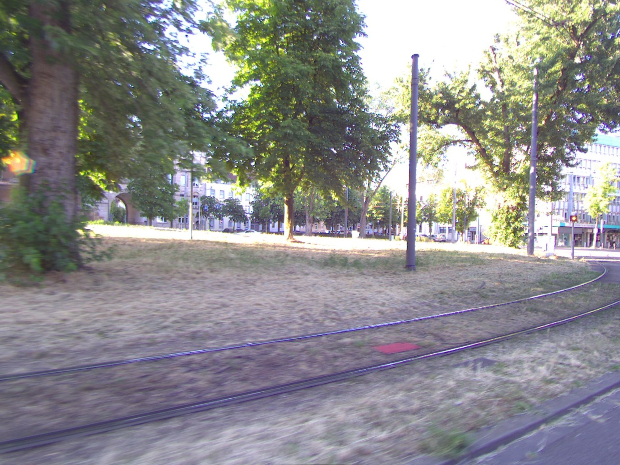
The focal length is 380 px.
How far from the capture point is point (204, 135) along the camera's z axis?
24.5ft

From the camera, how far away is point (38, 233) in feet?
22.7

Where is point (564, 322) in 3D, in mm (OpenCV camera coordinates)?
(4531, 1543, 6672)

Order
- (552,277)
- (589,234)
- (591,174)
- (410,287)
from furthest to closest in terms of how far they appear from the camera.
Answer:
(589,234) → (591,174) → (552,277) → (410,287)

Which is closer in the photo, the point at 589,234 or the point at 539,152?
the point at 539,152

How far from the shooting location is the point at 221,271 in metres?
9.42

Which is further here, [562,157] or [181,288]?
[562,157]

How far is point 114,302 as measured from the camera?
623cm

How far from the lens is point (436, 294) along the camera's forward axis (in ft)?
28.7

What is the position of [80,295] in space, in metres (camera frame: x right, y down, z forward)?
(-3.84, 1.02, 6.47)

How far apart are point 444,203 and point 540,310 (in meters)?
67.5

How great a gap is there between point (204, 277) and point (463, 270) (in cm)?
829

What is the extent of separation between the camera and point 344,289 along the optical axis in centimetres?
835

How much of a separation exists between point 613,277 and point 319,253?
427 inches

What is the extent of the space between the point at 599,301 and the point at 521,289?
1.89 metres

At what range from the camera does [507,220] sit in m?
28.9

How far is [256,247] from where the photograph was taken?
16.0 m

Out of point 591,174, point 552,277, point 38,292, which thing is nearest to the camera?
point 38,292

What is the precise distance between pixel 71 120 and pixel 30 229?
2.30 meters

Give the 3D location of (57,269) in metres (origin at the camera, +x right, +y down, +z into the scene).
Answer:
(-5.03, 0.71, 7.74)

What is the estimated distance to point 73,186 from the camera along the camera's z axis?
7.94 m

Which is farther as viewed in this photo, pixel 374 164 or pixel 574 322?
pixel 374 164

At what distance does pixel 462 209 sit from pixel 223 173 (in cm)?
6479
